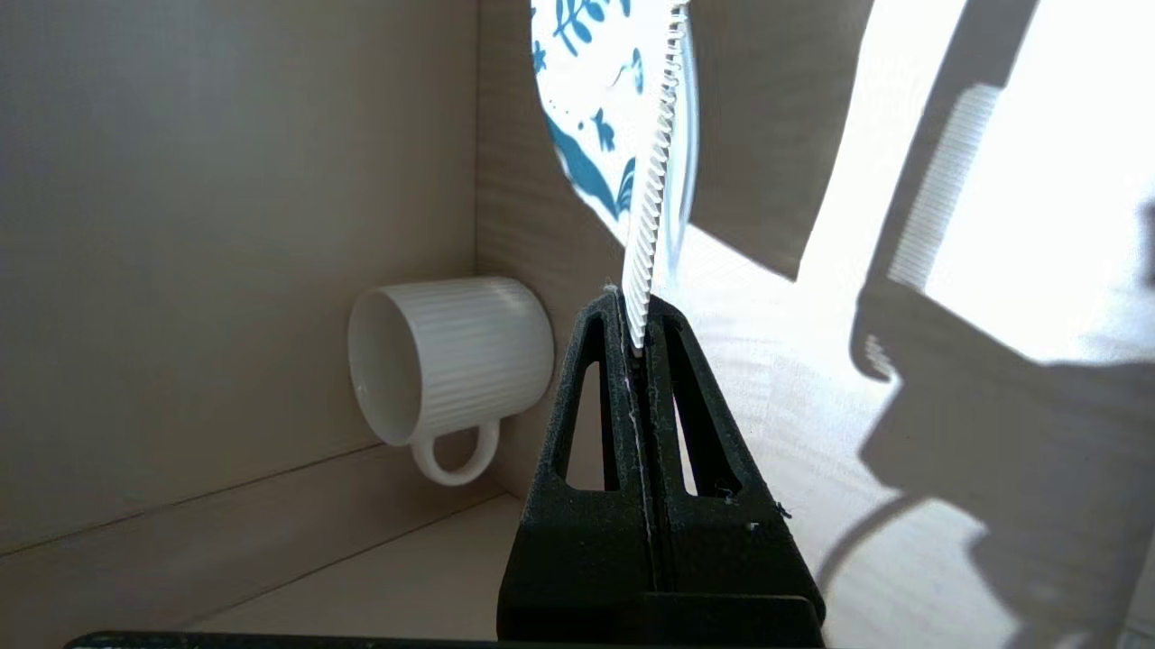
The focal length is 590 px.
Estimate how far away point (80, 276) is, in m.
0.268
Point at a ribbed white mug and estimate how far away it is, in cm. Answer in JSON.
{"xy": [450, 360], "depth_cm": 31.4}
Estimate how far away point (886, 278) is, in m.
0.230
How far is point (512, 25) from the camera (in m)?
0.359
